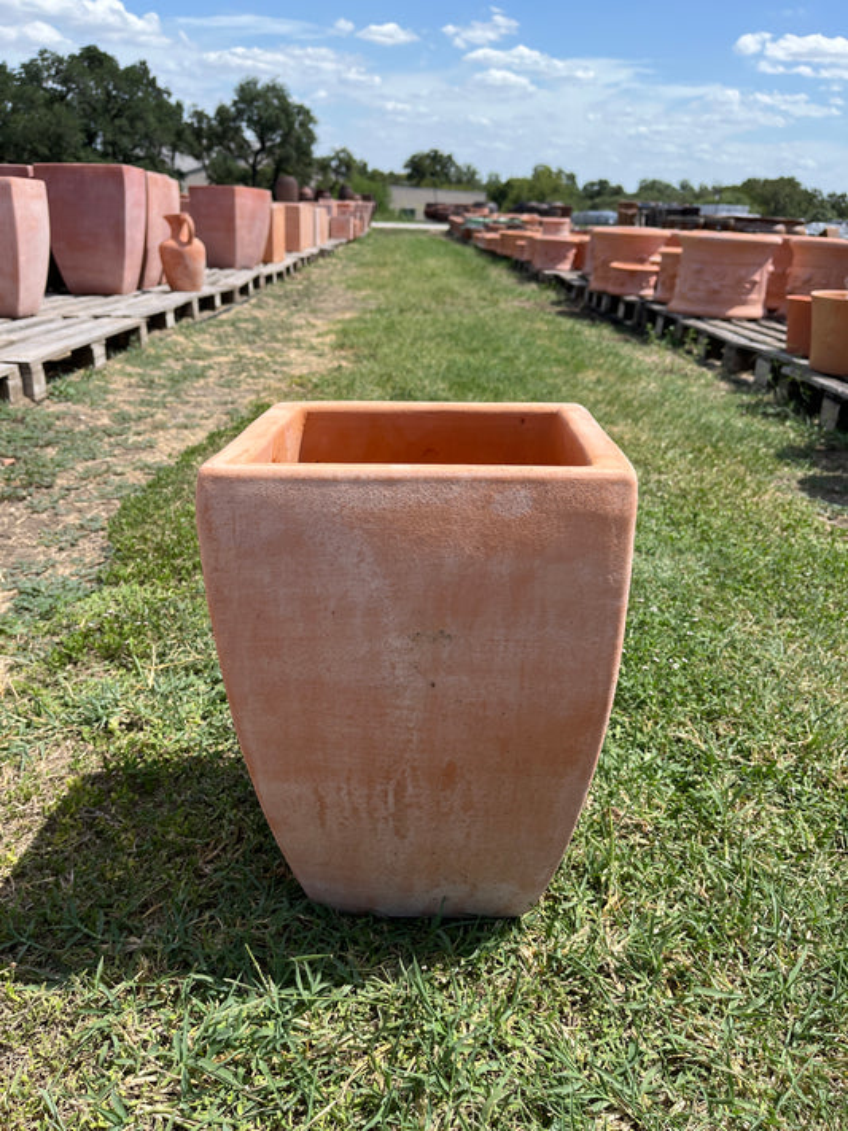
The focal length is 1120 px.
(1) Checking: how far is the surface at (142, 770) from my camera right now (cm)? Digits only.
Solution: 148
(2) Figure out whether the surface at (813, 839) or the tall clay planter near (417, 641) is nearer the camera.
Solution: tall clay planter near (417, 641)
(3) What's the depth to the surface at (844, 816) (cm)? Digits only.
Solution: 145
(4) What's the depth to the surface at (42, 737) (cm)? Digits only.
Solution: 155
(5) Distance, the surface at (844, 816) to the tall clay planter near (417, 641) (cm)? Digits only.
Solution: 70
